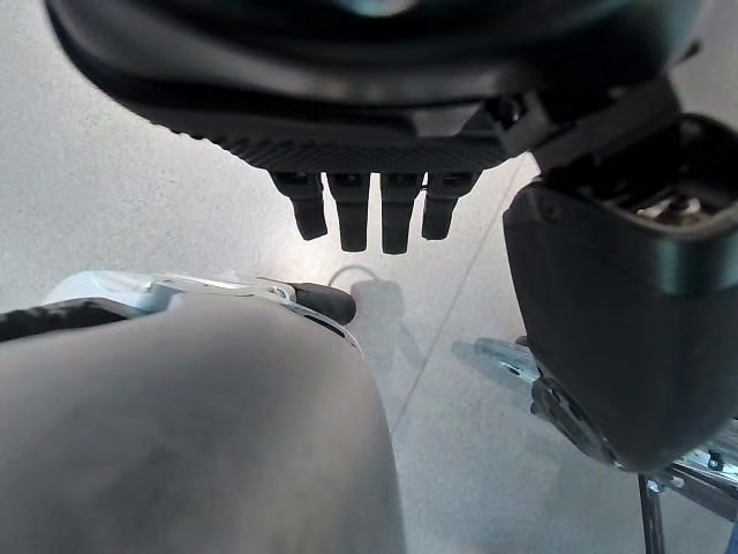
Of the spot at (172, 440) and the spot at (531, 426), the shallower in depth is the spot at (172, 440).
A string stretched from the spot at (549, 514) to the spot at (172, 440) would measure 70.6 centimetres.
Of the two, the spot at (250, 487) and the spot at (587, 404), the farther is the spot at (250, 487).
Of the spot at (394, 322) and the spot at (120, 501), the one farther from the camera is the spot at (394, 322).
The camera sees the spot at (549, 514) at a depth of 60.4 centimetres.
